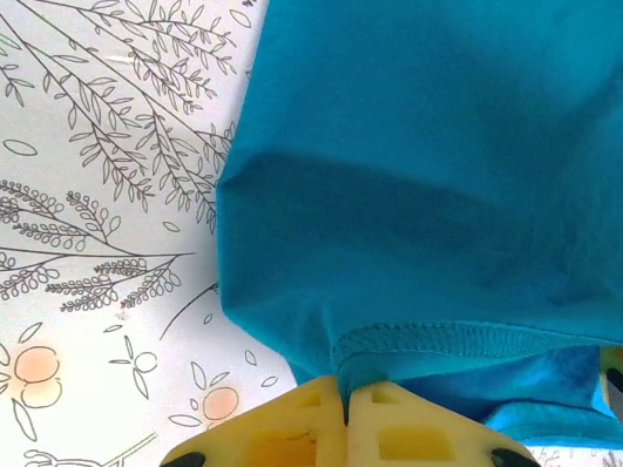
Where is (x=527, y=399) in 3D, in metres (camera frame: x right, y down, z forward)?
(0.122, 0.094, 0.249)

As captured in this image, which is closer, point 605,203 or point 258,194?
point 258,194

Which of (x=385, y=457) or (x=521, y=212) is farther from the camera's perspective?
(x=521, y=212)

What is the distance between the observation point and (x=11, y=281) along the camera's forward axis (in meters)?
0.130

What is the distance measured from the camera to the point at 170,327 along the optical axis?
0.153m

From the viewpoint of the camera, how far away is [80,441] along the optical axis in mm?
136

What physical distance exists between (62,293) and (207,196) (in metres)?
0.054

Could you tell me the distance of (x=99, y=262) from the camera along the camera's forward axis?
0.142m

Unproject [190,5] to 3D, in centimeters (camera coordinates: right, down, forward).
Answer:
(-4.3, -8.1, 16.4)

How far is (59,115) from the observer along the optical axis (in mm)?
139

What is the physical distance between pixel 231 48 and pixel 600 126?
287 mm

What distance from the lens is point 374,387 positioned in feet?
0.275

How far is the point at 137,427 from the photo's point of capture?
0.475 feet

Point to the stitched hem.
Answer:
[488,337]

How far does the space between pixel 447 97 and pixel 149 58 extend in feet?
0.497

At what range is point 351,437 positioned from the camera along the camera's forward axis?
0.067 metres

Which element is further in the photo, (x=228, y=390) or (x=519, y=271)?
(x=519, y=271)
